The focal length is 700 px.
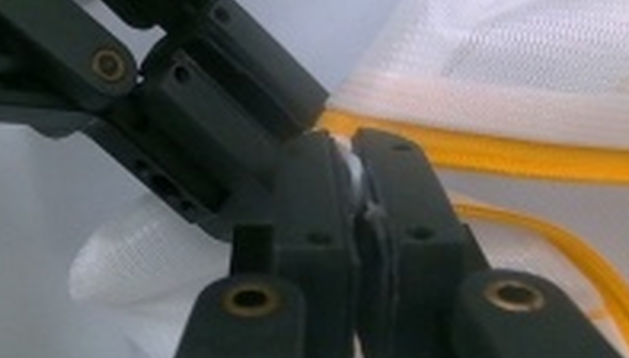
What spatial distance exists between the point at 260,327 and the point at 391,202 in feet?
0.09

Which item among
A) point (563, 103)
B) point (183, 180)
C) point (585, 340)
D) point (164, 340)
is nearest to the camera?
point (585, 340)

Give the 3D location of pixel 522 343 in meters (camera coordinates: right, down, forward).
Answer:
(0.020, 0.016, 0.070)

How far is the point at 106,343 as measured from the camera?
0.17m

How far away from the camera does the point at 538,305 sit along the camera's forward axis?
7.7 centimetres

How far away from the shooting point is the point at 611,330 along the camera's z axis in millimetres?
129

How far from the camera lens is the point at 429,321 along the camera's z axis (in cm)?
8.4

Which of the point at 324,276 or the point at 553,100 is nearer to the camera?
the point at 324,276

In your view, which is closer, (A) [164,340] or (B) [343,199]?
(B) [343,199]

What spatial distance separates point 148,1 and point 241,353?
5.9 centimetres

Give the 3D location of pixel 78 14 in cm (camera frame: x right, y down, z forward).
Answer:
(-2.8, -2.0, 8.1)

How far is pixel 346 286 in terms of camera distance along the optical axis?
83 mm

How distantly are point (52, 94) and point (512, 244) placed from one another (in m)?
0.09

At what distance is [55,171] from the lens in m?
0.20

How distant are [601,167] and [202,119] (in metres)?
0.08

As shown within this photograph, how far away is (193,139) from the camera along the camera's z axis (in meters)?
0.09

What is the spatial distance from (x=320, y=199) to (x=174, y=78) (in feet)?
0.08

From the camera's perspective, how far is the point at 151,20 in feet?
0.34

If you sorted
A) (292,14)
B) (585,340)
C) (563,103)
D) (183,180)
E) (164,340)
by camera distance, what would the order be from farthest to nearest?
(292,14) → (164,340) → (563,103) → (183,180) → (585,340)

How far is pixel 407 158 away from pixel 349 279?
30mm

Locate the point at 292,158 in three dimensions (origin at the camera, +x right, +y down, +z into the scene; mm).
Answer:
(-3, -3, 98)

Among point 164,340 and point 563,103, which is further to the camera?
point 164,340

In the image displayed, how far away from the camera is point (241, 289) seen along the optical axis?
0.08m
